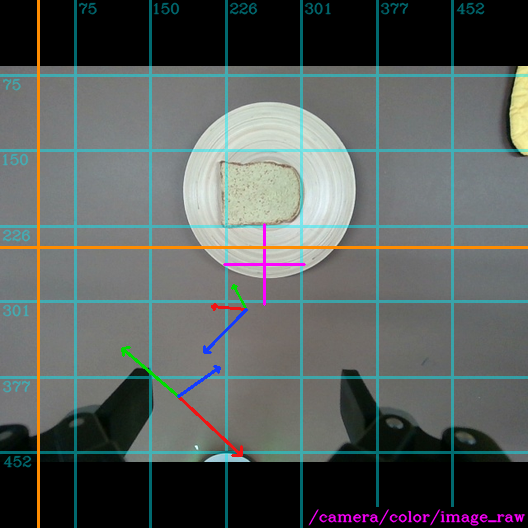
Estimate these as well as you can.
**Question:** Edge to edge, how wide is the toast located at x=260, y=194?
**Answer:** 14.4 centimeters.

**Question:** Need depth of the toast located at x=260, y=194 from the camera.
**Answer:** 57.0 centimeters.

